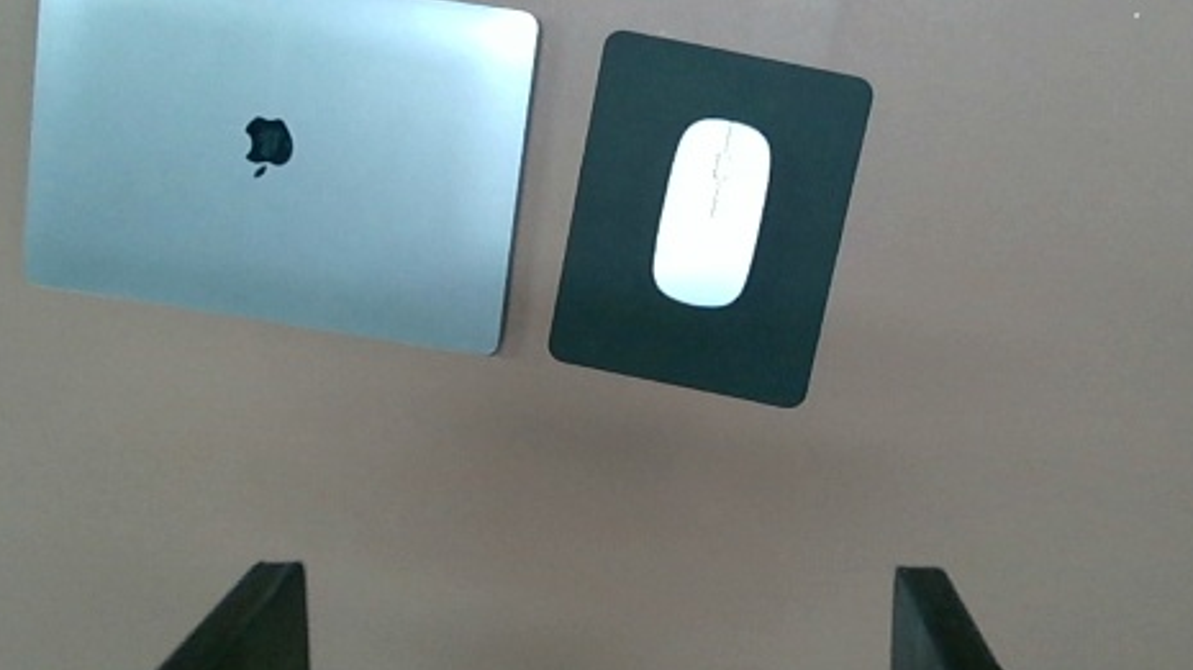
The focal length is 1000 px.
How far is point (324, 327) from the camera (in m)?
0.62
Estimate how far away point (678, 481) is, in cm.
63.0
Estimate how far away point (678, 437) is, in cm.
62.6
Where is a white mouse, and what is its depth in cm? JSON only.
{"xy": [722, 157], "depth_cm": 59.9}
